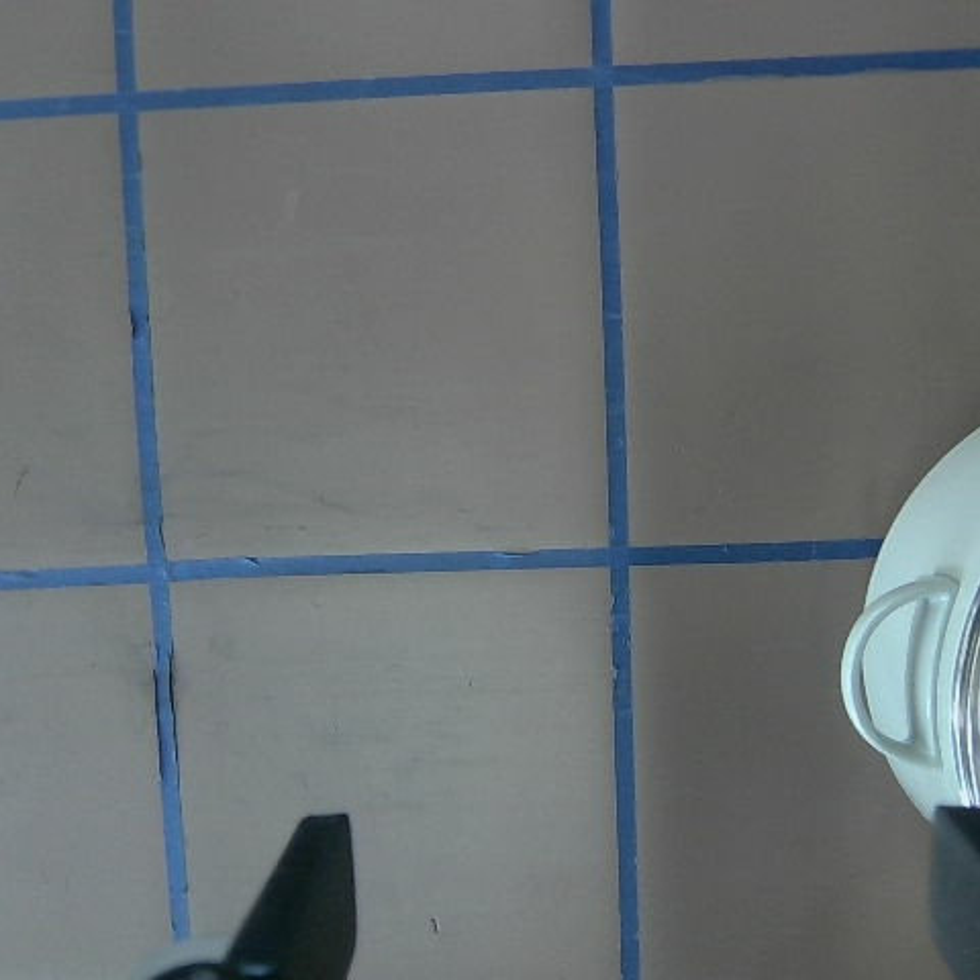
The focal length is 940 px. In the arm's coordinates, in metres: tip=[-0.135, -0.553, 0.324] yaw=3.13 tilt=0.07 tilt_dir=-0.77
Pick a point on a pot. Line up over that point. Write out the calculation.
Pot: pixel (946, 529)
Going straight down, the gripper lands at: (617, 568)
Gap right in the picture ≈ 0.135 m
Gap up in the picture ≈ 0.028 m
Picture right, in the arm's axes = (cos(yaw), sin(yaw)) = (cos(3.13), sin(3.13)) = (-1.000, 0.012)
Picture up, in the arm's axes = (-sin(yaw), cos(yaw)) = (-0.012, -1.000)
Move = gap right · picture right + gap up · picture up = 0.135 · (-1.000, 0.012) + 0.028 · (-0.012, -1.000) = (-0.135, -0.026) m
Target = tip + move = (-0.135, -0.553) + (-0.135, -0.026) = (-0.270, -0.579) m
Length of the move = √((-0.135)² + (-0.026)²) = 0.137 m
Lined up to begin with (within 0.02 m)? 0.137 ≥ 0.02, so no
